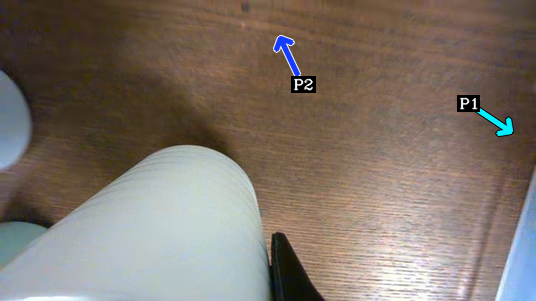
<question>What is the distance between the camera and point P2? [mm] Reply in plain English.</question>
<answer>Close to 126 mm.</answer>
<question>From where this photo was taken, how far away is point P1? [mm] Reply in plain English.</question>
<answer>It's 134 mm away.</answer>
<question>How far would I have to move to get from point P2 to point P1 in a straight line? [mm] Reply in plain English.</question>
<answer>Best guess: 123 mm.</answer>
